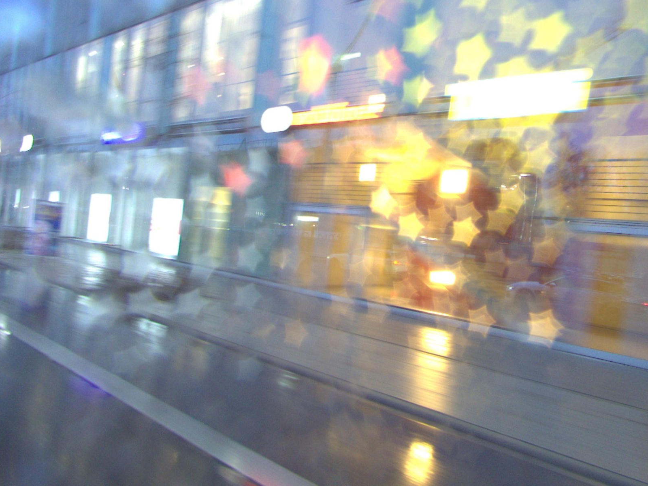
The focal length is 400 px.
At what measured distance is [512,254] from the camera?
7.80 m

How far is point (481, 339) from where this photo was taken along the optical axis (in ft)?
25.7

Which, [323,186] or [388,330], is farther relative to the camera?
[323,186]

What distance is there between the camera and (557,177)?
7442 millimetres

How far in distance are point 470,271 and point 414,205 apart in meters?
18.0

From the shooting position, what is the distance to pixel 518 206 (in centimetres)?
772

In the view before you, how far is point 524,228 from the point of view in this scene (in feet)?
25.4

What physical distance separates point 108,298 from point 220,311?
91.9 inches

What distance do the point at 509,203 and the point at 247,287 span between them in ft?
23.9

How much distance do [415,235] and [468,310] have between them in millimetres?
2309

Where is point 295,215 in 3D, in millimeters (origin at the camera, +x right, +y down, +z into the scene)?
(-789, -742, 11306)

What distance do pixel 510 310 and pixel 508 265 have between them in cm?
86

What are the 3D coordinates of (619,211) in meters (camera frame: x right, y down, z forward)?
(5.26, -0.55, 6.84)

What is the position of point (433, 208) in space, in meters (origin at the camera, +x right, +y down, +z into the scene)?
(3.31, -1.00, 11.85)

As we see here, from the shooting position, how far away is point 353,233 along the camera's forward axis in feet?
32.8

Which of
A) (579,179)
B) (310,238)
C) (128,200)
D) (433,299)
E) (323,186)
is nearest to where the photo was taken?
(579,179)

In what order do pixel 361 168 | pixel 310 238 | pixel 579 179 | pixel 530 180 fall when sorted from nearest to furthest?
pixel 579 179
pixel 530 180
pixel 361 168
pixel 310 238

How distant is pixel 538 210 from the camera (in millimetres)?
7645

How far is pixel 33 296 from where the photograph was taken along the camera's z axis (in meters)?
12.1

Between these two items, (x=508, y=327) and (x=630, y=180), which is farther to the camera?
(x=508, y=327)

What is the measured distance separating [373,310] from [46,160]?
1035cm

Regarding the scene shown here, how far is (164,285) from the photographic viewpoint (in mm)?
9475

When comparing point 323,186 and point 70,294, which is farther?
point 323,186
